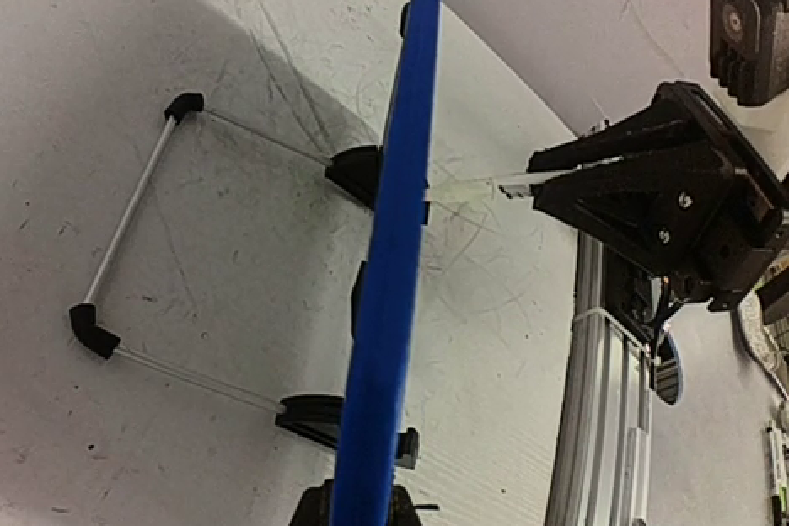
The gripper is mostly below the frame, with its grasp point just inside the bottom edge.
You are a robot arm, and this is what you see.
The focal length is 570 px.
sideways and up-down end effector shift to the blue strip: 0.0 in right; 1.5 in up
